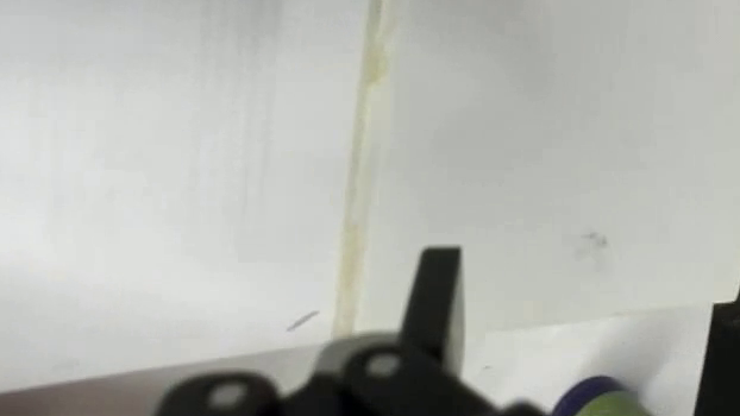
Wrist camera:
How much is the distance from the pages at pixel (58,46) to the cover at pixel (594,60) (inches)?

6.5 in

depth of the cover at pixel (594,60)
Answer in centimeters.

29.4 cm

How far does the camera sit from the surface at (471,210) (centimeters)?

30.1 cm

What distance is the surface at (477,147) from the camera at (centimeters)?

29.2 cm

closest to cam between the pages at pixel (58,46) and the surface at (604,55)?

The pages at pixel (58,46)

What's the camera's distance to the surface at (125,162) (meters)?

0.247 m

